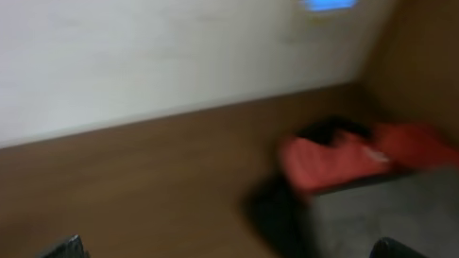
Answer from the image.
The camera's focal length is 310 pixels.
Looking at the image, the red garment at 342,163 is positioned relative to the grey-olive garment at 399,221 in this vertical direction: up.
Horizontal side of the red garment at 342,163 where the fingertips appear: left
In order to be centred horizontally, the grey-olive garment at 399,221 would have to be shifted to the left.
